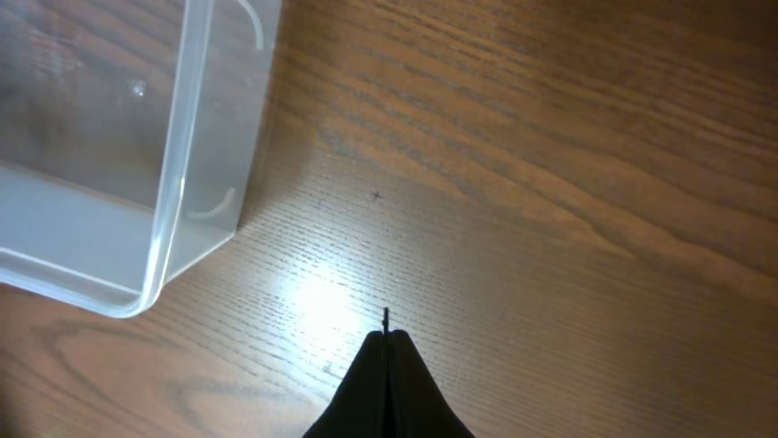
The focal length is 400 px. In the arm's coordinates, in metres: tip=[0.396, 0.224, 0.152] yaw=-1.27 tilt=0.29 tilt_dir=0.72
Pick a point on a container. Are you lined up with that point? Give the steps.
Container: pixel (182, 134)
Spot straight below the gripper: (417, 230)
Gap right in the image ≈ -0.090 m
Gap up in the image ≈ 0.056 m
Image right, in the arm's axes = (cos(yaw), sin(yaw)) = (cos(-1.27), sin(-1.27)) = (0.296, -0.955)
Image up, in the arm's axes = (-sin(yaw), cos(yaw)) = (0.955, 0.296)
Move = gap right · image right + gap up · image up = -0.090 · (0.296, -0.955) + 0.056 · (0.955, 0.296) = (0.027, 0.103) m
New position = tip + move = (0.396, 0.224) + (0.027, 0.103) = (0.423, 0.327) m
Length of the move = √(0.027² + 0.103²) = 0.106 m
Lined up (within 0.02 m)? 0.106 ≥ 0.02, so no
